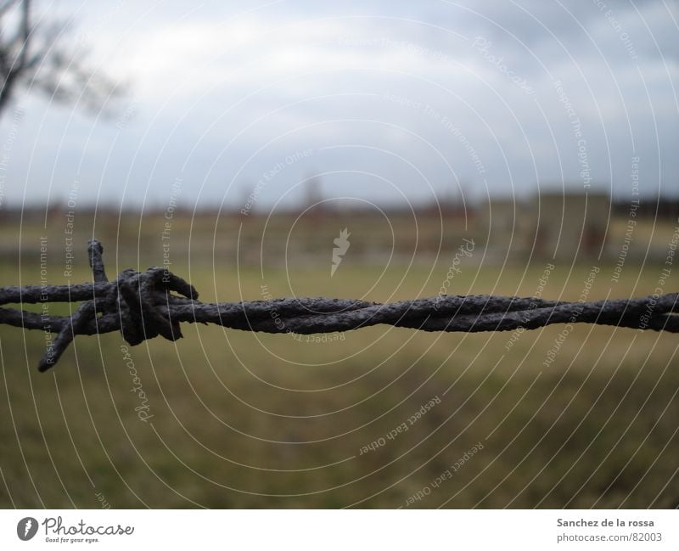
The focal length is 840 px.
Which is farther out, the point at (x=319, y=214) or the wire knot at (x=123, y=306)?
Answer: the point at (x=319, y=214)
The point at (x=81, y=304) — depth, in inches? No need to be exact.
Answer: approximately 5 inches
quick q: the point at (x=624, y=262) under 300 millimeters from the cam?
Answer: yes
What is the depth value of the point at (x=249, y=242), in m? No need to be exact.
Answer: approximately 0.20 meters
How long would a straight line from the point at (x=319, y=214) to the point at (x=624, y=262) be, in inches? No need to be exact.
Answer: approximately 3 inches
